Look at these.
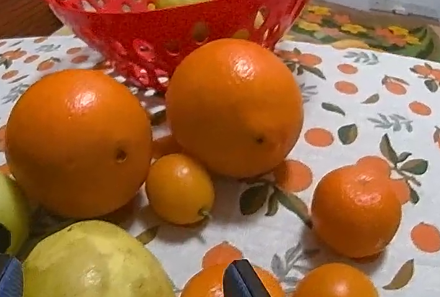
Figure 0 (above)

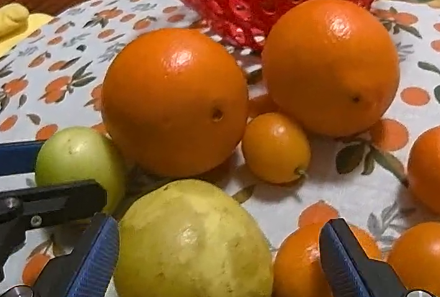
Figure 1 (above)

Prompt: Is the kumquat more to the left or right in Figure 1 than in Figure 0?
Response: right

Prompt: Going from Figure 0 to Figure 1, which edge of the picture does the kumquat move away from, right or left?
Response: left

